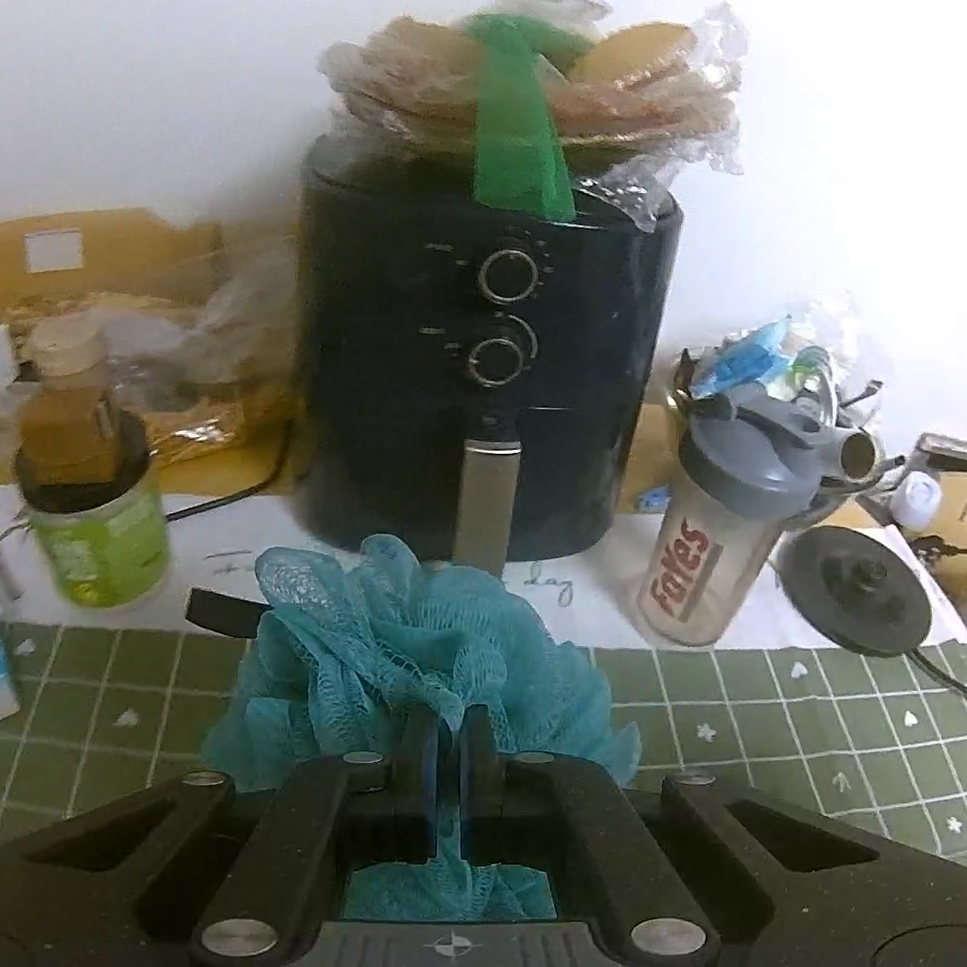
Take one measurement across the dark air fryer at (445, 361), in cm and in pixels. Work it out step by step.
Actual size ≈ 23.0 cm
Endpoints: (303, 335), (641, 398)
Size in pixels = √((641 - 303)² + (398 - 335)²) = 344 px
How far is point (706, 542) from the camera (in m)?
0.435
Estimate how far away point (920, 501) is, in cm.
78.8
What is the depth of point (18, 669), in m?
0.441
